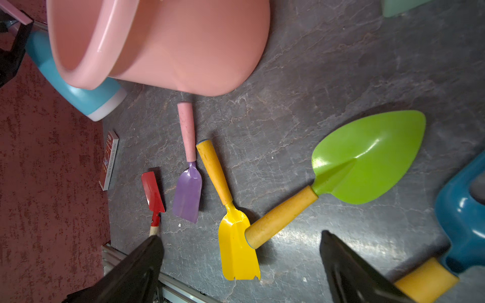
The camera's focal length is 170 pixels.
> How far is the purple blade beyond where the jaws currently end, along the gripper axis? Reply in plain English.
Looks like 205 millimeters.
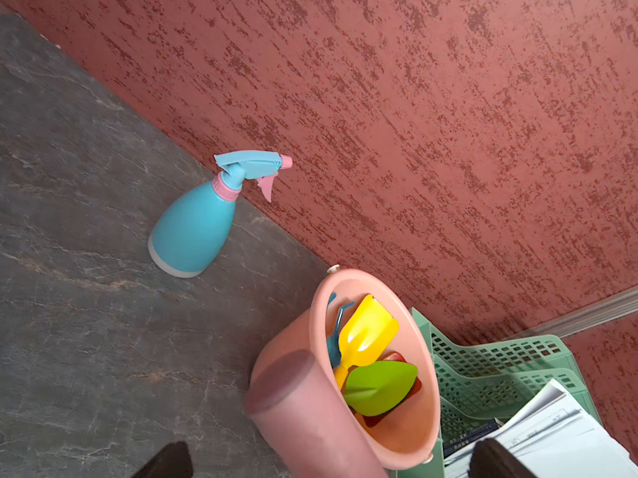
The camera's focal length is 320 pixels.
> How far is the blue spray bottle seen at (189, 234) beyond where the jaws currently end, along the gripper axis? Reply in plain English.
Looks like 301 millimeters.
